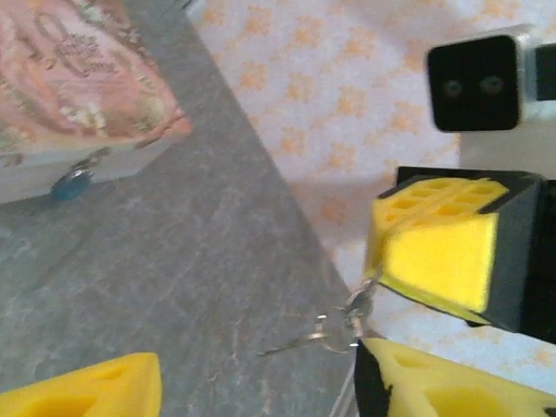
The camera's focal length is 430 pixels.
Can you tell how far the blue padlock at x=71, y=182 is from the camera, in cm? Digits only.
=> 32.6
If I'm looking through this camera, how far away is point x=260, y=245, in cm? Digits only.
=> 59.2
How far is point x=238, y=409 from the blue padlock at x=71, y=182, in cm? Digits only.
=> 26.5
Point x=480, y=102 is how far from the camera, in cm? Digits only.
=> 19.5
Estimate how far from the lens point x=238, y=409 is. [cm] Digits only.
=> 41.7
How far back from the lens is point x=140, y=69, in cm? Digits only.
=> 40.0
